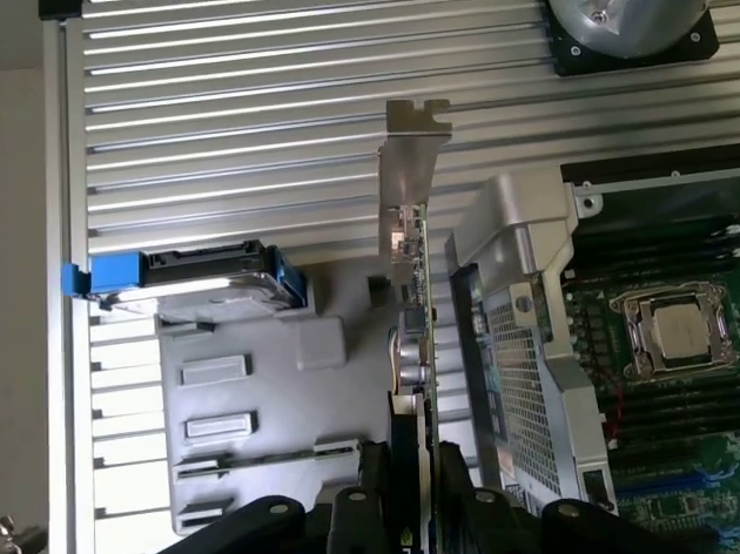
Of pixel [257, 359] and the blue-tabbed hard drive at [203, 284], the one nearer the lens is the blue-tabbed hard drive at [203, 284].
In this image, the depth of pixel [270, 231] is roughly 0.42m.
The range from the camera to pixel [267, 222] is 0.43m.
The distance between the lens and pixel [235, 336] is 0.40m.
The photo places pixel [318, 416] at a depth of 0.39m.
